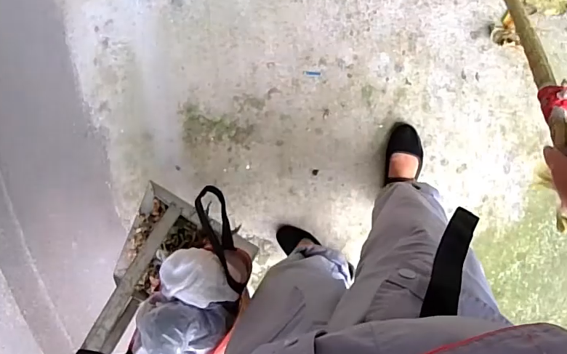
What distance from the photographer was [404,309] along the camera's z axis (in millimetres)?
350

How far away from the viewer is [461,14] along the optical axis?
3.247 ft

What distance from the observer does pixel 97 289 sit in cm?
125.2

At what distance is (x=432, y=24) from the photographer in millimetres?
1011

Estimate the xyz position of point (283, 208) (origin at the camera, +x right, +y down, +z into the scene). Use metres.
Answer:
(0.001, 0.084, 1.205)

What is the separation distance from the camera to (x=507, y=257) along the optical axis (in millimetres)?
1123

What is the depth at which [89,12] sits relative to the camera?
116.0 cm

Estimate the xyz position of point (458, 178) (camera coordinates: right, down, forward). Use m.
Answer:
(0.449, -0.007, 1.094)

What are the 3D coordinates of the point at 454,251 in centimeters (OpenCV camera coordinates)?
(16.9, 7.0, 41.7)

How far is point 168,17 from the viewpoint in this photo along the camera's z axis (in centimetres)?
112.7

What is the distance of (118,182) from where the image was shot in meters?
1.271

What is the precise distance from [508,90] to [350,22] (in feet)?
1.390

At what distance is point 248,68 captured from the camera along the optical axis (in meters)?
1.125
